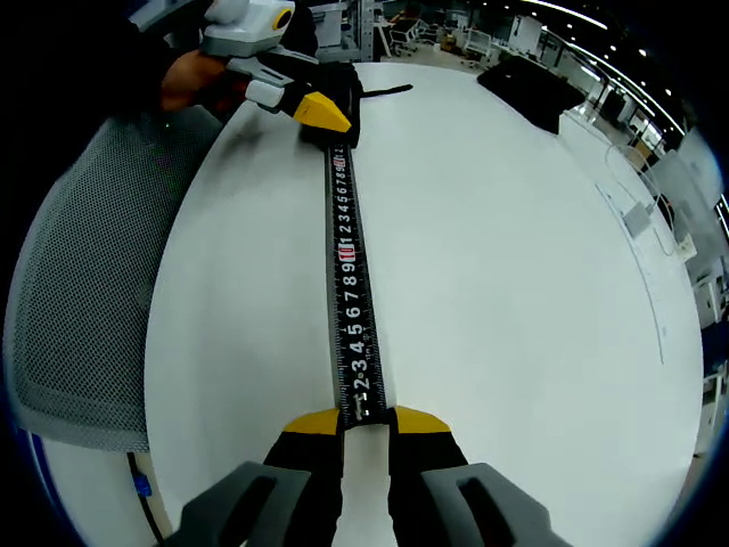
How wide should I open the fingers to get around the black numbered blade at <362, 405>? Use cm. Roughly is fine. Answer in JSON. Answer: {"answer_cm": 2}
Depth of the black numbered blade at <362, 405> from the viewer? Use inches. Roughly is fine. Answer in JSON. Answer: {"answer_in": 4}
